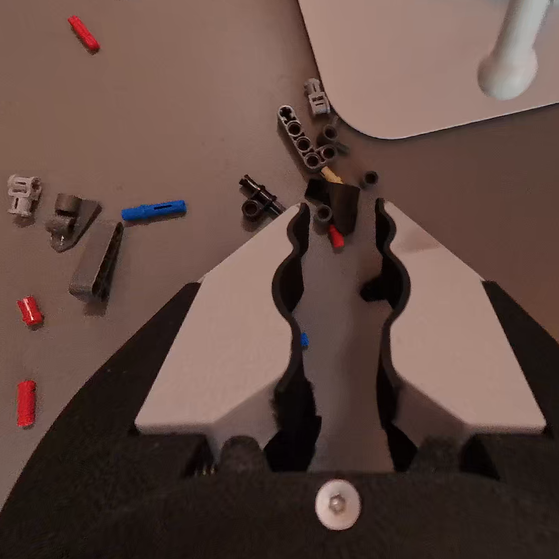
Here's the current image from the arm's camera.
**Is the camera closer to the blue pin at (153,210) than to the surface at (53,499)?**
no

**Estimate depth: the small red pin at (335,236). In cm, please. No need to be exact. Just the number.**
16

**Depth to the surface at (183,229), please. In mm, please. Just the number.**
168

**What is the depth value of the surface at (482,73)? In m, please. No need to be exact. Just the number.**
0.06

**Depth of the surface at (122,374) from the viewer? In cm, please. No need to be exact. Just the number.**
8

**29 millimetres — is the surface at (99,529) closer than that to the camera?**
no

